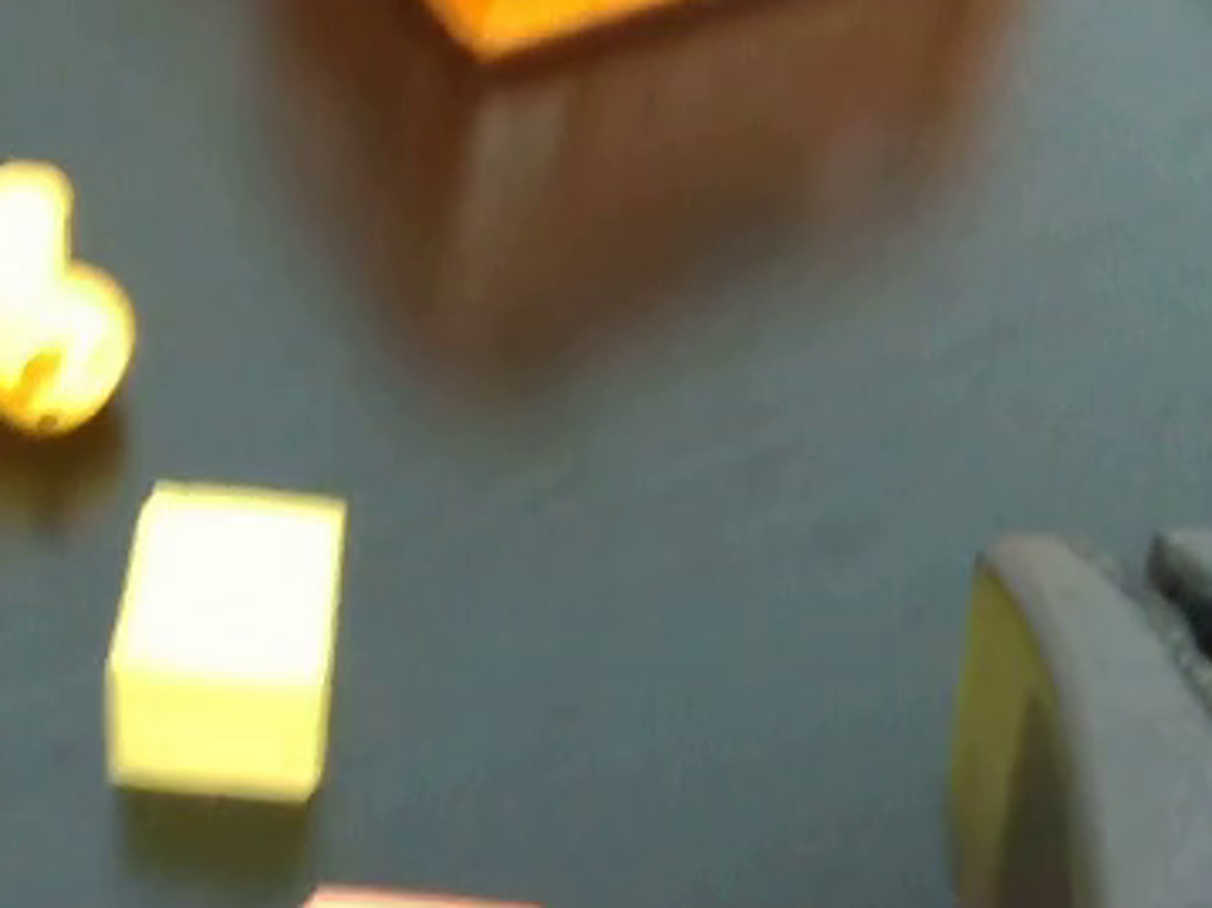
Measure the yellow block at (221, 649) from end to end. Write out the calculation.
Real span ≈ 5.5 cm
Edge pixels: (209, 791), (235, 491)
Apparent span = √((235 − 209)² + (791 − 491)²) = 301 px
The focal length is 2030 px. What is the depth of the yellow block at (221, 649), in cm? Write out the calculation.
Distance = focal length × real span / apparent span = 2030 × 5.5 / 301 = 37.1 cm
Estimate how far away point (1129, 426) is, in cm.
46.0
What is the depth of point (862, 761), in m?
0.393
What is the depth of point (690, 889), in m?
0.372
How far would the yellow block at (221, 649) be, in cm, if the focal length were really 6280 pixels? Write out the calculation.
Distance = focal length × real span / apparent span = 6280 × 5.5 / 301 = 114.8 cm
